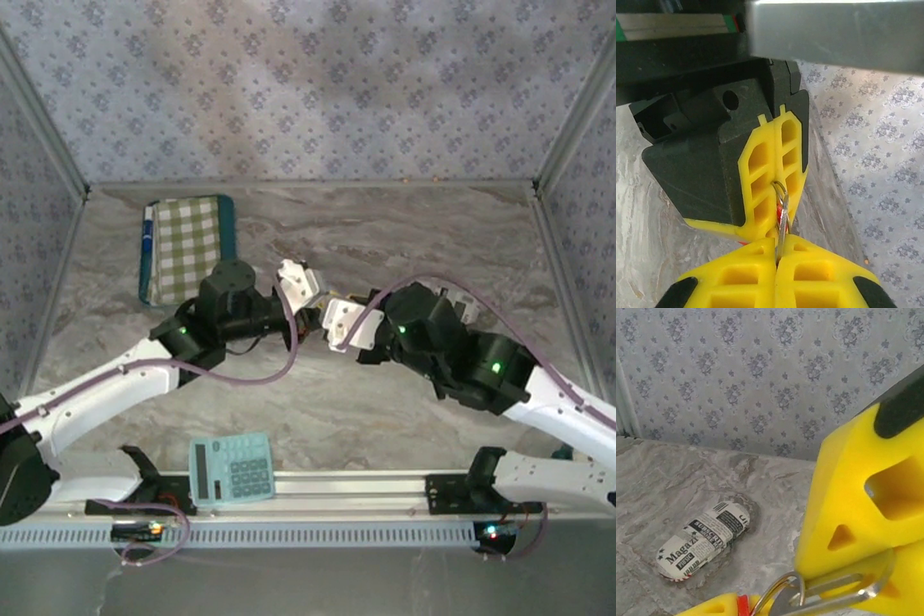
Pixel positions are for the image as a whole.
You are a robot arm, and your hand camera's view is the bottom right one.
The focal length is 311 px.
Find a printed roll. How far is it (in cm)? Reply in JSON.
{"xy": [706, 541], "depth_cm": 43.8}
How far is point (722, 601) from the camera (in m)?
0.084
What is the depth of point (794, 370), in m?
0.607
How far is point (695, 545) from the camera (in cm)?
43.1
